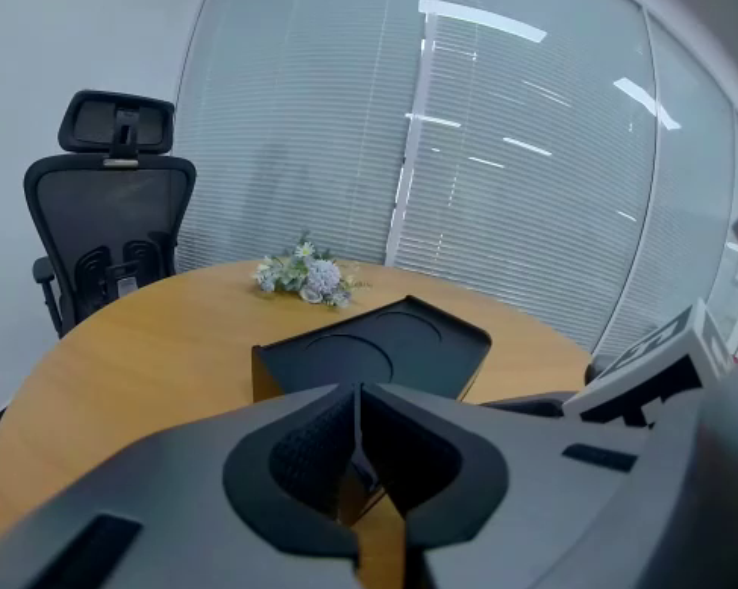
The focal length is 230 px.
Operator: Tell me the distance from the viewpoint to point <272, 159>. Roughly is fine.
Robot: about 698 mm
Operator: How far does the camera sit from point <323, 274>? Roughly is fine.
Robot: about 383 mm
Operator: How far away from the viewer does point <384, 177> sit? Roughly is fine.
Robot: about 687 mm
